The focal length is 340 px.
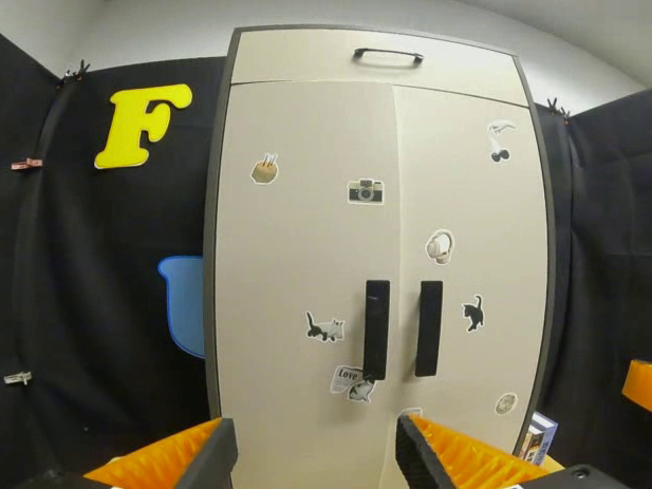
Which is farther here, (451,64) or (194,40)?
(194,40)

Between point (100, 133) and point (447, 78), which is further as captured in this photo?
point (100, 133)

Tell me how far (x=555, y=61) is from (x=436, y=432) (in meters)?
2.004

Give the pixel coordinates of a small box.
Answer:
[537, 435]

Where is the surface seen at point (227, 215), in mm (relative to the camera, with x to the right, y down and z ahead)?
(-130, -44, 435)

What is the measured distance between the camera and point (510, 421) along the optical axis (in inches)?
16.75

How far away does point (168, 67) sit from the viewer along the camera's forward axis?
90.3 centimetres

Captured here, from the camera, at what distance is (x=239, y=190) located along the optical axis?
44.0 cm

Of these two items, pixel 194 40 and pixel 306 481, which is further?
pixel 194 40

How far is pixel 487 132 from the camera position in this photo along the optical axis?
464 mm

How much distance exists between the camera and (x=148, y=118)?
2.865ft

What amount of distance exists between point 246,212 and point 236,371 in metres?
0.243

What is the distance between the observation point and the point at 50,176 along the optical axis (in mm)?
779

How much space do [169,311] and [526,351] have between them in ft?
2.823

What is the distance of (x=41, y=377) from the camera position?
25.97 inches

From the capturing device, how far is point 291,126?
1.497 feet

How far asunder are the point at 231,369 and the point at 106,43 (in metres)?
1.410

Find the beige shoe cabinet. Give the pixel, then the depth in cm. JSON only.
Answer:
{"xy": [380, 240], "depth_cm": 44.0}

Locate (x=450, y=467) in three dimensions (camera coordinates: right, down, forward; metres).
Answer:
(0.045, 0.088, 0.088)
